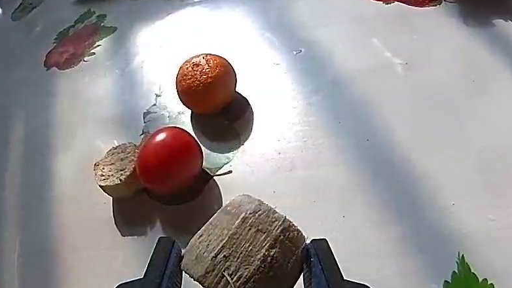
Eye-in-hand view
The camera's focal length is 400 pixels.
Input: If the beige cut chunk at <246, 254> and the red tomato at <170, 154> swapped places, would the beige cut chunk look smaller to the camera afterward?
Options: no | yes
Output: yes
Input: Were the photo printed and hung upside down on a wall, which of the red tomato at <170, 154> or the beige cut chunk would be seen nearer the floor?
Options: the beige cut chunk | the red tomato
Output: the red tomato
Input: If a waterline drawn on the image rose steadily from its bottom edge, which of the red tomato at <170, 154> or the beige cut chunk would it reach first?
Options: the red tomato | the beige cut chunk
Output: the beige cut chunk
